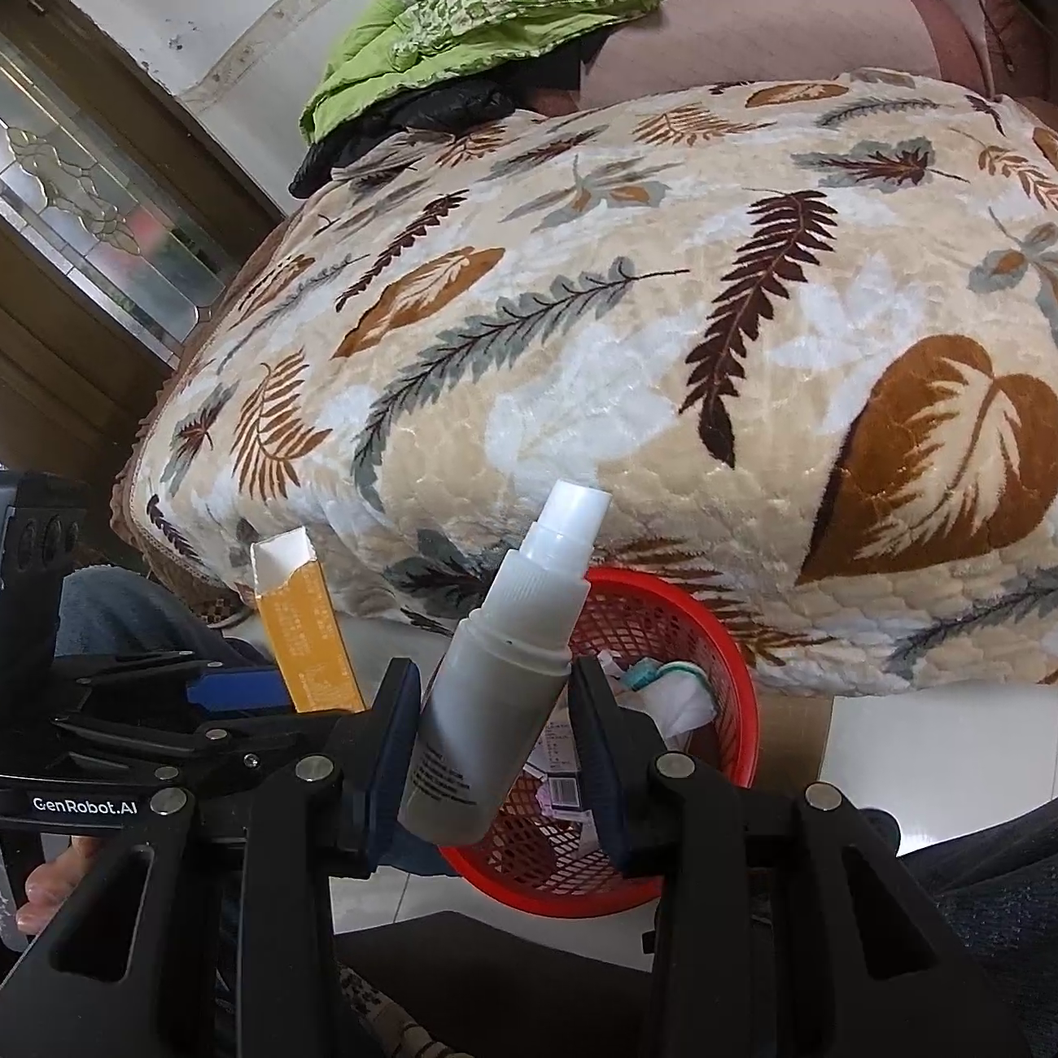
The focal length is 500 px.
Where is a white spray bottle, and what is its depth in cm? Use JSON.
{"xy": [500, 677], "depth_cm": 10.7}
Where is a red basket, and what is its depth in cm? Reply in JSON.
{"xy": [527, 865], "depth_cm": 27.0}
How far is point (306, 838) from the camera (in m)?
0.060
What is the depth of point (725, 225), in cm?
24.6
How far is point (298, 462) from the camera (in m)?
0.357
